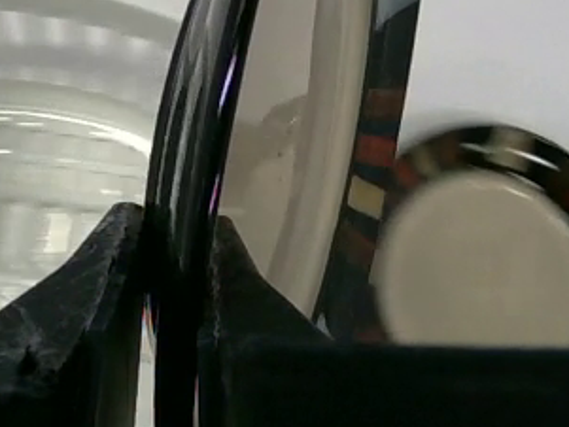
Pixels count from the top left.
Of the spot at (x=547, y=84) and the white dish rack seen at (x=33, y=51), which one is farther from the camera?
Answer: The spot at (x=547, y=84)
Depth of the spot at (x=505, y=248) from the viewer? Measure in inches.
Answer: Approximately 21.2 inches
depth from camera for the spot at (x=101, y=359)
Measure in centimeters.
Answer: Approximately 8.3 centimeters
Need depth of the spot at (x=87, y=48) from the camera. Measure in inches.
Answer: Approximately 19.1 inches
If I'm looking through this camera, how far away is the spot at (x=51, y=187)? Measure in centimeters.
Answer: Approximately 47.1 centimeters
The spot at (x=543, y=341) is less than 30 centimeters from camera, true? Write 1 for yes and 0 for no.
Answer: 0
